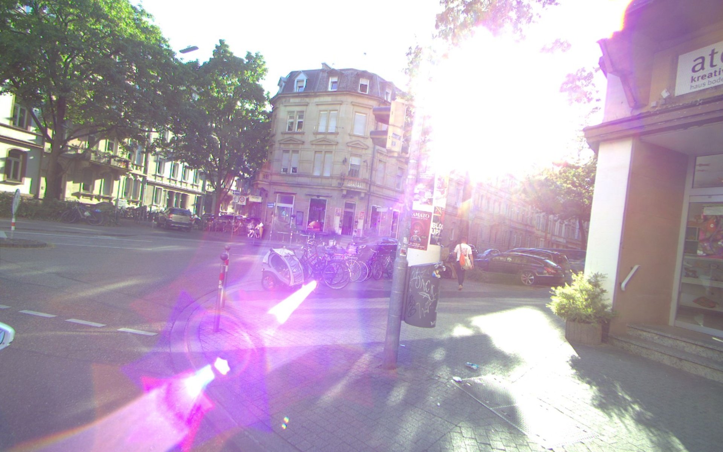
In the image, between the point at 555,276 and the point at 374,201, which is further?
the point at 374,201

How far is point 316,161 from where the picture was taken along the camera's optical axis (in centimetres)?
3225

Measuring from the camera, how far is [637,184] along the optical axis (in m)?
5.79

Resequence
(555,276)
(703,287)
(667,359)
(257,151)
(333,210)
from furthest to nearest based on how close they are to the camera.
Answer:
(257,151) > (333,210) > (555,276) > (703,287) > (667,359)

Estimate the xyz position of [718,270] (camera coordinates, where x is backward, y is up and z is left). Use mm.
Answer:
(-8712, -768, -8338)

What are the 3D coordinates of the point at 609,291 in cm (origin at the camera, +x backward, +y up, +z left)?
(-593, -84, -393)

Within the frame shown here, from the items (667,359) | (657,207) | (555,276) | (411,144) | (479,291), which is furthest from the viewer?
(555,276)

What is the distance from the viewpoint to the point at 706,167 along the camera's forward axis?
7404 millimetres

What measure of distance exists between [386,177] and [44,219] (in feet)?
77.7

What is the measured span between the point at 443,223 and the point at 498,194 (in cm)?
4286

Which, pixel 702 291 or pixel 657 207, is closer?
pixel 657 207

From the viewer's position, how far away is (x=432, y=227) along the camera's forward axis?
39.4 ft

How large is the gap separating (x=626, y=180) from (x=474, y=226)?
138ft

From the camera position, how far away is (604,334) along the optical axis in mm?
5896

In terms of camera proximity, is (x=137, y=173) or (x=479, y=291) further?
(x=137, y=173)

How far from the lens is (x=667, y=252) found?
613 centimetres

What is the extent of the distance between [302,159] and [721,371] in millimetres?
30854

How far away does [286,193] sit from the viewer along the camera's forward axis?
3308 centimetres

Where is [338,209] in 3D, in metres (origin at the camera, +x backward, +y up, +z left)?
(-31.07, 2.17, 2.09)

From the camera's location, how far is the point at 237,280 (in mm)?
9662

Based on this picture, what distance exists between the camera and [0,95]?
21.7 metres

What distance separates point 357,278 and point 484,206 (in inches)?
1614

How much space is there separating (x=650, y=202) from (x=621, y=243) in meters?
0.84
